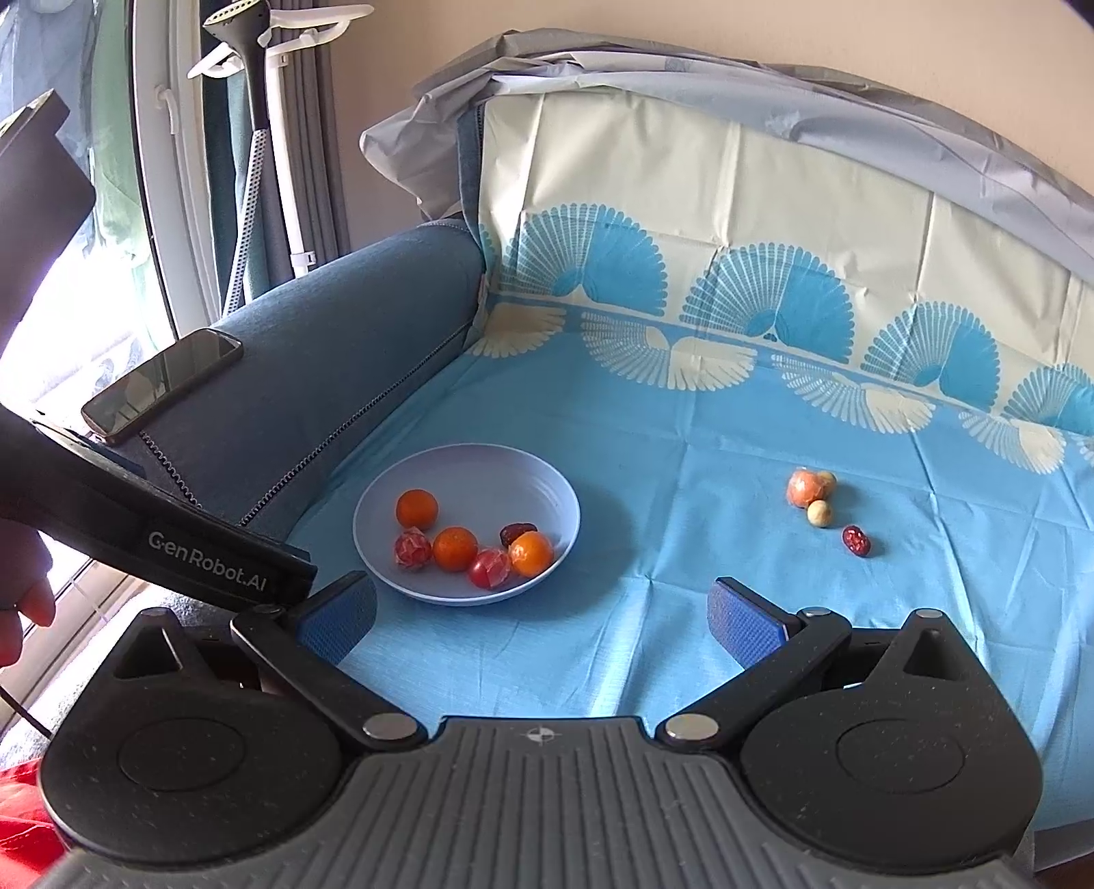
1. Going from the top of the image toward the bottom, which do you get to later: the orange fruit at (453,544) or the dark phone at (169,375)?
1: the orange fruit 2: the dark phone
1: the orange fruit
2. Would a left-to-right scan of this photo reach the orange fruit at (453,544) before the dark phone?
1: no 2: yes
1: no
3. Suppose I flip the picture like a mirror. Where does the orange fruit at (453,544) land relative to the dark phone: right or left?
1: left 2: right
1: left
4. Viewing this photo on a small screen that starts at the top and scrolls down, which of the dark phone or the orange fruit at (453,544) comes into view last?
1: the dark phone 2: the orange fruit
2: the orange fruit
